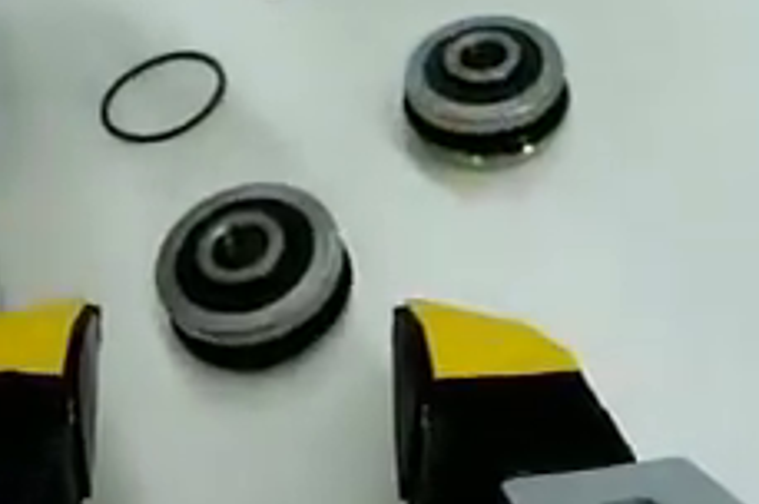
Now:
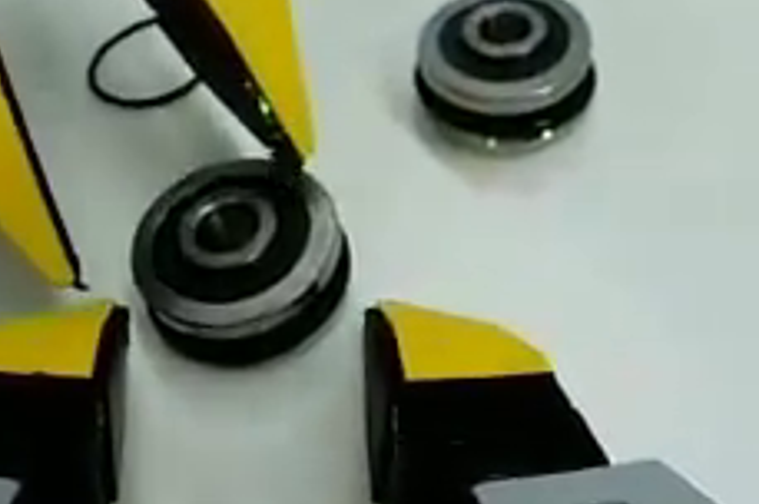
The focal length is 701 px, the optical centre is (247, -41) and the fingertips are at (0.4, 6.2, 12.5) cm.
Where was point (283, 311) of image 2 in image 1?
[292, 319]
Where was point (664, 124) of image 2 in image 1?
[636, 134]
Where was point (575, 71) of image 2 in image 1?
[549, 91]
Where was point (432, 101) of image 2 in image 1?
[420, 124]
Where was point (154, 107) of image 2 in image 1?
[164, 140]
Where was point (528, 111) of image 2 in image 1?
[508, 129]
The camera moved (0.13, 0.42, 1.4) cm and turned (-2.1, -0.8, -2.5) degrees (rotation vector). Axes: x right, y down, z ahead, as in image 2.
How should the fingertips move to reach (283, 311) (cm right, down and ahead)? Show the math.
Match in image 1: (292, 319)
Lens distortion: too large to triangulate
Depth by eye ≈ 11.4 cm
Right of the camera ≈ 0.7 cm
Down from the camera ≈ 6.3 cm
Offset = (right, down, depth) - fingertips = (0.7, 6.3, 11.4) - (0.4, 6.2, 12.5) = (0.3, 0.1, -1.1) cm
Would the fingertips close on that exact spot? yes
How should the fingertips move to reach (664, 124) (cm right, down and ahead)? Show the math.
Match in image 1: (636, 134)
Lens distortion: too large to triangulate
Depth by eye ≈ 14.0 cm
Right of the camera ≈ 9.8 cm
Down from the camera ≈ 3.8 cm
Offset = (right, down, depth) - fingertips = (9.8, 3.8, 14.0) - (0.4, 6.2, 12.5) = (9.4, -2.4, 1.5) cm
Would the fingertips close on that exact spot? no
